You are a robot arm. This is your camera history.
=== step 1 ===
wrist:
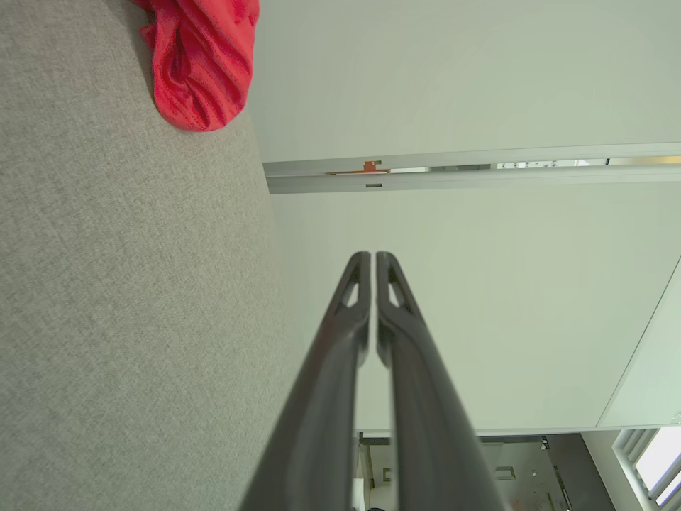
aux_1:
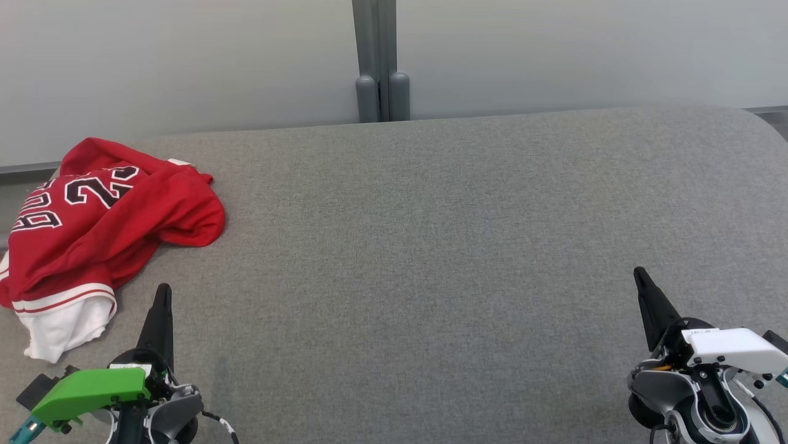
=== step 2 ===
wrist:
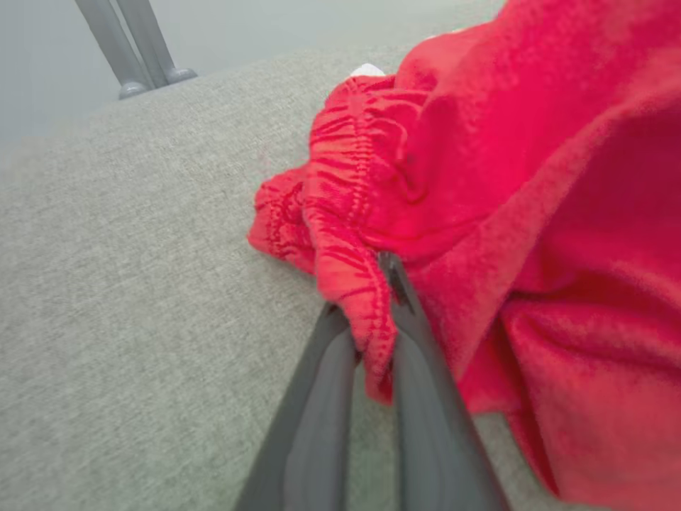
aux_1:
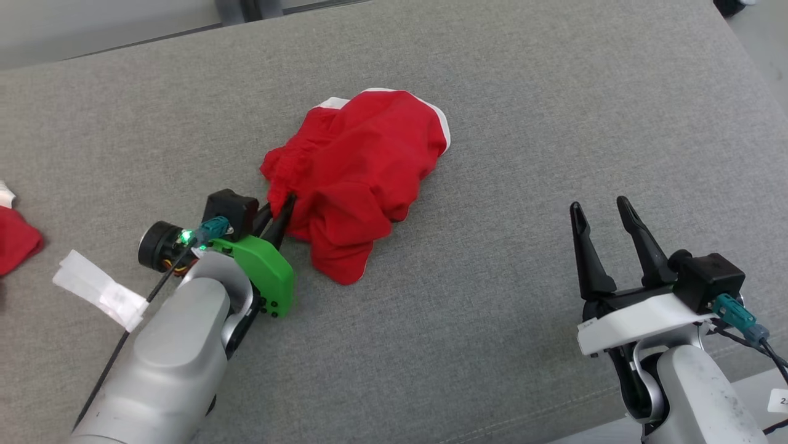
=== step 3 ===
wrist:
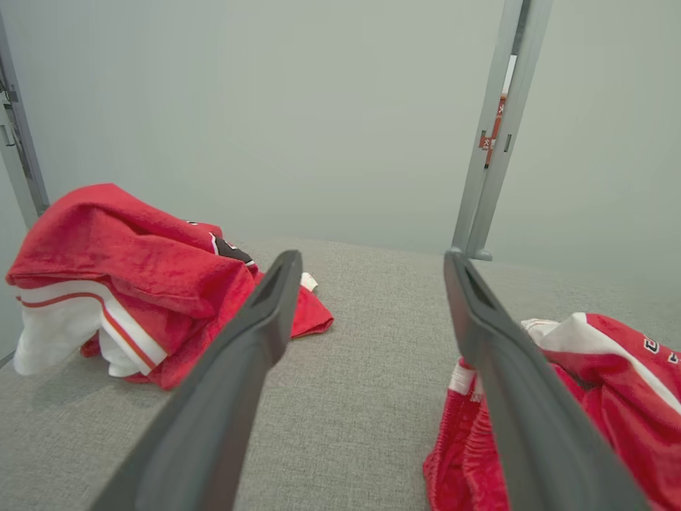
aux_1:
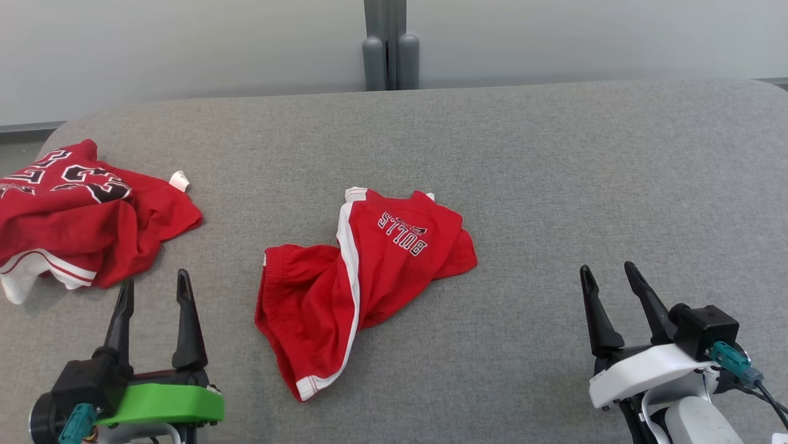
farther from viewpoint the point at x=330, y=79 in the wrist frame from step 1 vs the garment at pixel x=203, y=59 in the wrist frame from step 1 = the point at x=330, y=79 in the wrist frame from step 1
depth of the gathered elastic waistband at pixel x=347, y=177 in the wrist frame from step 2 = 105 mm
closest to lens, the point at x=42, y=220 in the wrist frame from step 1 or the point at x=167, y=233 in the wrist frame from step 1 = the point at x=42, y=220 in the wrist frame from step 1
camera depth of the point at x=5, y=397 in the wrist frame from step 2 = 110 mm
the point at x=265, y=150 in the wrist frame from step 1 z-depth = 730 mm
